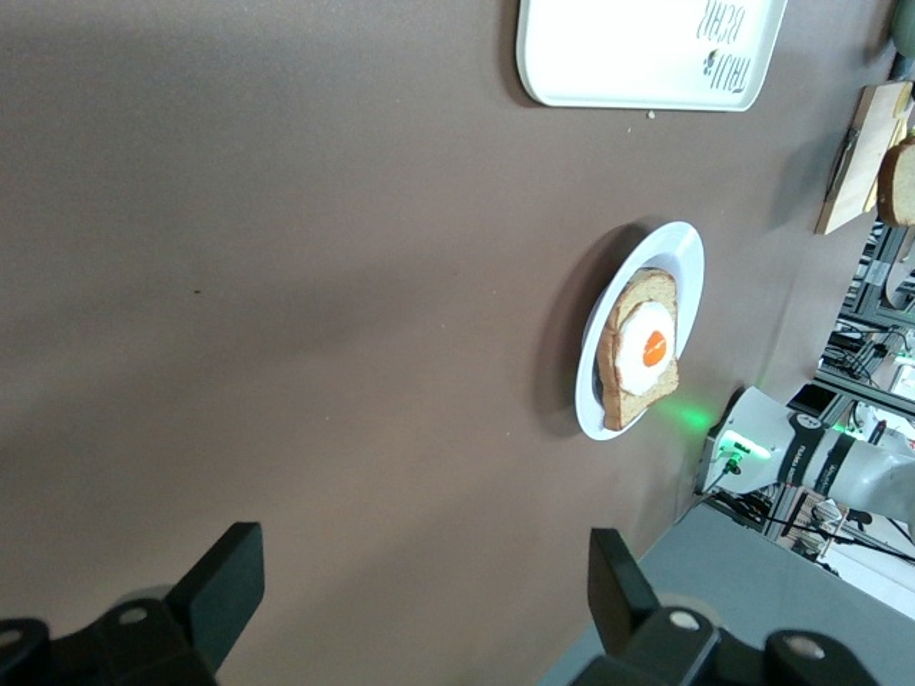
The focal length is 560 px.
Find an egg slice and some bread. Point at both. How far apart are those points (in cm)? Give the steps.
Egg slice: pixel (646, 332), depth ≈ 51.3 cm
Bread: pixel (652, 285), depth ≈ 51.7 cm
Gap across the image ≈ 4.5 cm
Depth gap = 51.7 - 51.3 = 0.4 cm
Distance = sqrt(gap across the image^2 + depth gap^2) = sqrt(4.5^2 + 0.4^2) = 4.5 cm
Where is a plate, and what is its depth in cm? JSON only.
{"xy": [672, 249], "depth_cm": 51.3}
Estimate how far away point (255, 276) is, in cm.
26.3
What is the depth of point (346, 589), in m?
0.400
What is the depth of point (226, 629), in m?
0.130
